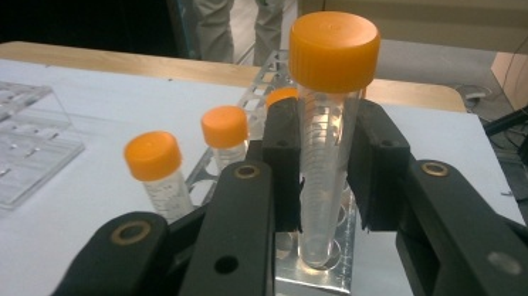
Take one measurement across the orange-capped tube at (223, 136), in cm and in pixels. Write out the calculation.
Real size ≈ 1.9 cm
Opposite edges: (208, 143), (247, 126)
Size in the image = sqrt((247 - 208)^2 + (143 - 126)^2) = 43 px
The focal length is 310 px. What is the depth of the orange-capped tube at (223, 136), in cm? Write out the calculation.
Depth = focal length * real size / size in the image = 310 * 1.9 / 43 = 13.7 cm
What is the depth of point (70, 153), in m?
0.300
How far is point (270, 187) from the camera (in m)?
0.068
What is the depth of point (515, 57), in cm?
169.9
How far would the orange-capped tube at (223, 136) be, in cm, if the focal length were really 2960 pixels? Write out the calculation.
Depth = focal length * real size / size in the image = 2960 * 1.9 / 43 = 130.8 cm
